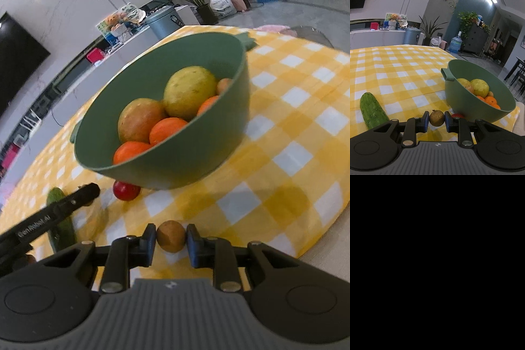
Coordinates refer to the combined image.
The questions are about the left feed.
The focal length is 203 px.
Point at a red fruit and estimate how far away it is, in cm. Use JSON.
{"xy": [126, 190], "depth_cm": 21.8}
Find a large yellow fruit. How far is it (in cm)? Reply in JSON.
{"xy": [190, 93], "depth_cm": 19.1}
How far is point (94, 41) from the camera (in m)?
1.417
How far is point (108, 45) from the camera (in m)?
1.513
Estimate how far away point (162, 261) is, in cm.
17.3
